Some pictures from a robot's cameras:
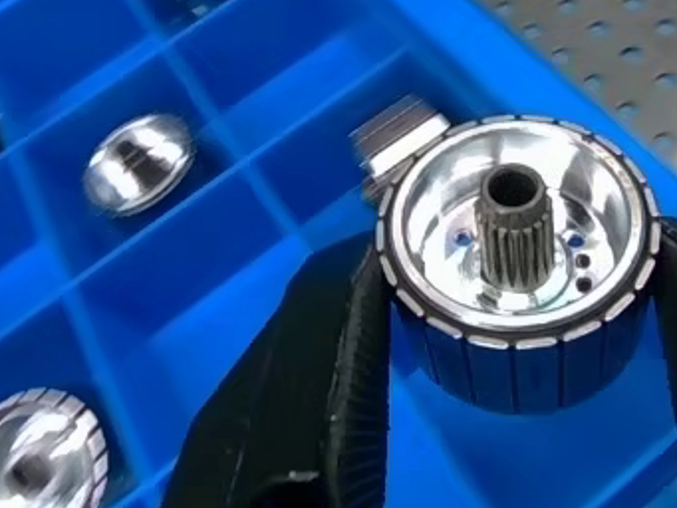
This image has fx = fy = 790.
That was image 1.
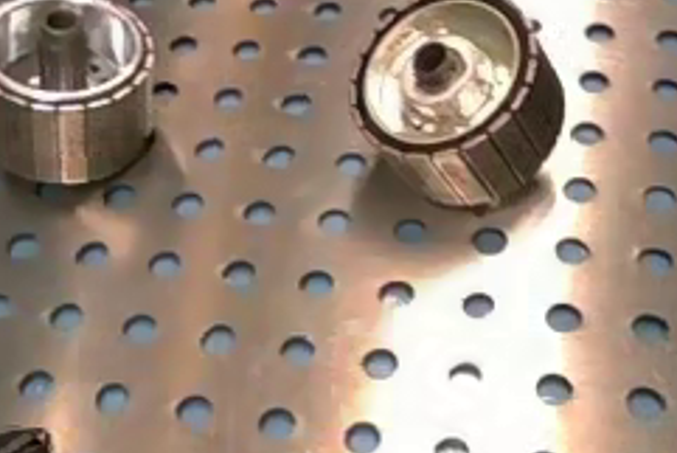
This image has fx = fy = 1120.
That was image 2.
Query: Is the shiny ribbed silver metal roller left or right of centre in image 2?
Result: right
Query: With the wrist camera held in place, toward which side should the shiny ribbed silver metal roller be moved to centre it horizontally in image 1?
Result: left
